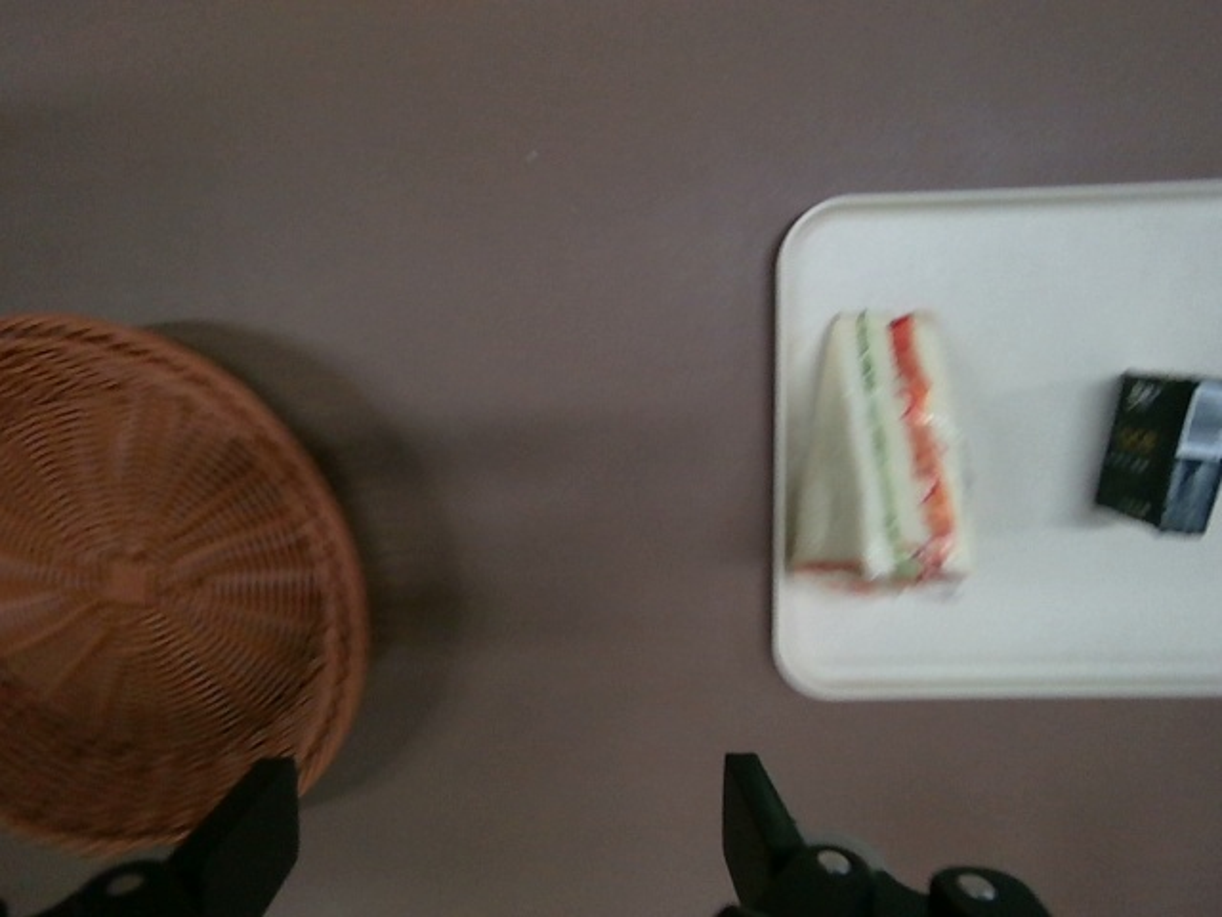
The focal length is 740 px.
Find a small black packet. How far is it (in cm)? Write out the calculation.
Location: (1161, 449)
Endpoints: (1149, 525), (1182, 378)
Span in pixels = √((1182 − 1149)² + (525 − 378)²) = 151 px
Physical span ≈ 7.0 cm
Distance from the camera = focal length × physical span / span in pixels = 740 × 7.0 / 151 = 34.3 cm
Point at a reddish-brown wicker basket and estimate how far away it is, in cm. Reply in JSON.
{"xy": [151, 574], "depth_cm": 41.5}
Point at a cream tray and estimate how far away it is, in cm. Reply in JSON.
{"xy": [1033, 251], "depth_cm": 37.9}
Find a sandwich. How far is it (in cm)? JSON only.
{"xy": [883, 449], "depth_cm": 33.8}
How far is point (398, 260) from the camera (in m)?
0.397
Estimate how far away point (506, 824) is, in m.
0.443
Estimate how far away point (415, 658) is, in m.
0.430
